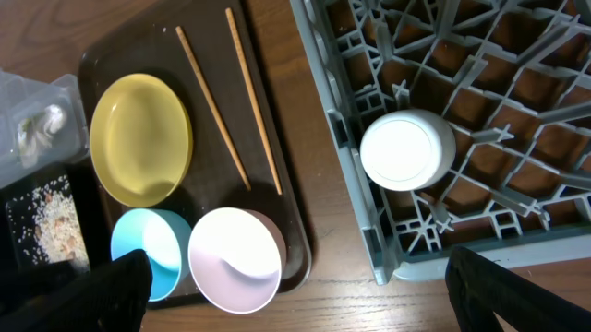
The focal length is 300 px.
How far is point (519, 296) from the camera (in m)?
0.066
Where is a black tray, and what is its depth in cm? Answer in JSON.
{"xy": [140, 49], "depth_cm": 42.8}
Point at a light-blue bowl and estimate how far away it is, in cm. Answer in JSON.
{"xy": [142, 222], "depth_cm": 41.0}
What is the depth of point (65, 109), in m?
0.475
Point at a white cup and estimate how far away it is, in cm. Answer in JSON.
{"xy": [407, 152], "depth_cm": 21.0}
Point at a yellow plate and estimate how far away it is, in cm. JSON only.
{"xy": [140, 128], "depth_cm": 43.1}
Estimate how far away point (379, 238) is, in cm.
23.3
